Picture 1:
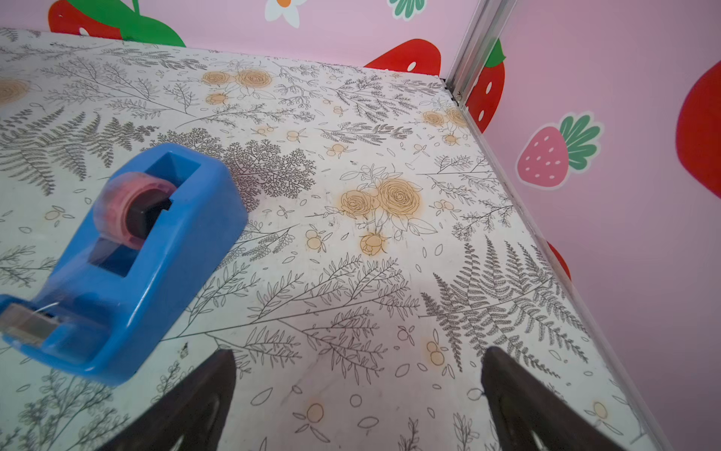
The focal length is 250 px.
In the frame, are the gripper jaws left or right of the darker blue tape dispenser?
Right.
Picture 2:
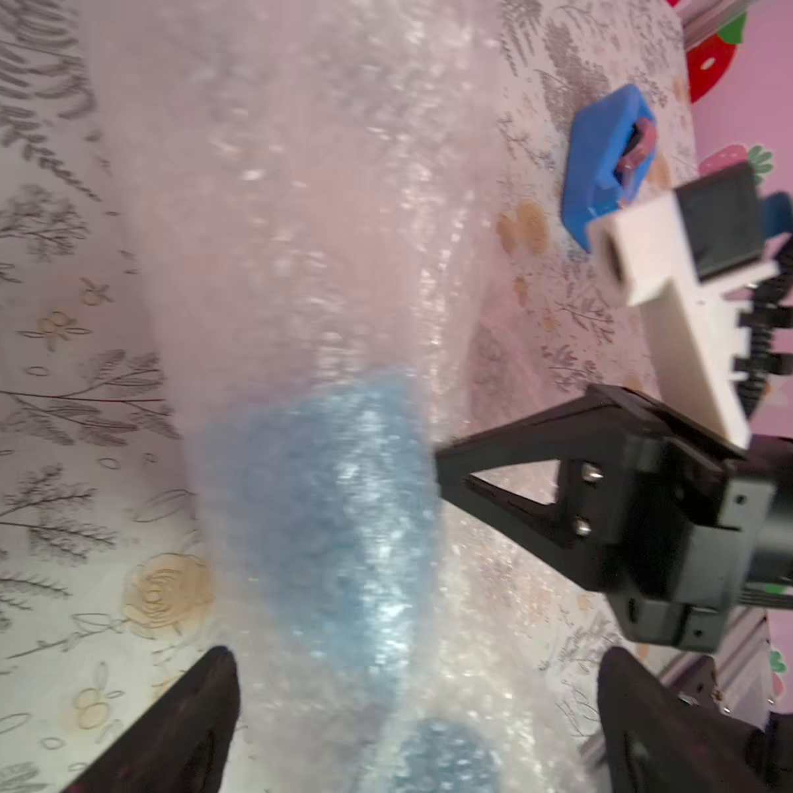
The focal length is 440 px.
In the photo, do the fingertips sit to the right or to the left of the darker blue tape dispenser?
Left.
